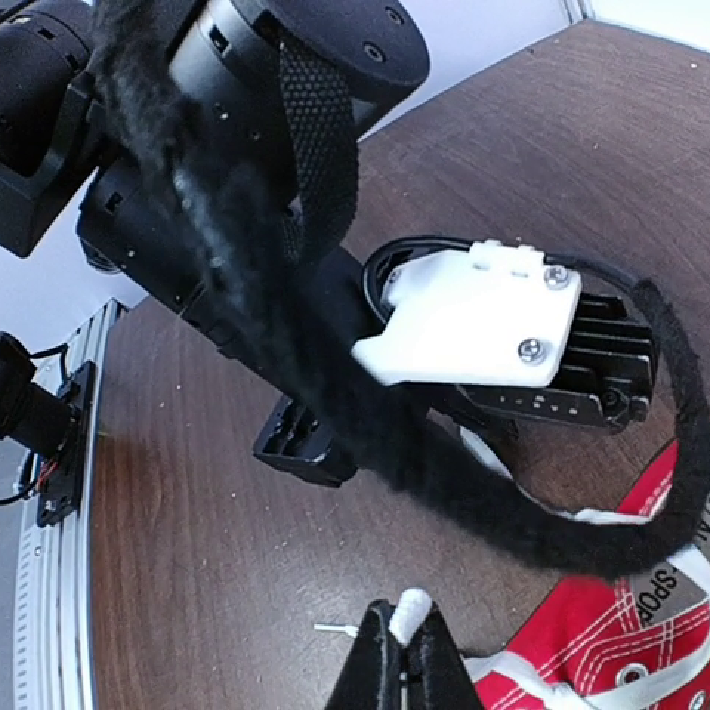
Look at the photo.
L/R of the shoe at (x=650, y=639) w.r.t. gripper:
right
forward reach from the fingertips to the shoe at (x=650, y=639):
1.0cm
